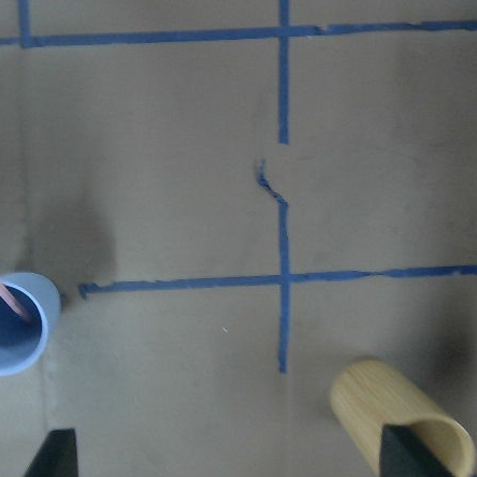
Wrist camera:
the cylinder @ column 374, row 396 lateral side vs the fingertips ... right
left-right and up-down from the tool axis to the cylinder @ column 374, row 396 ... right by 15.4 cm, down by 9.4 cm
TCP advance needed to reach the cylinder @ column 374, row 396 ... 28.0 cm
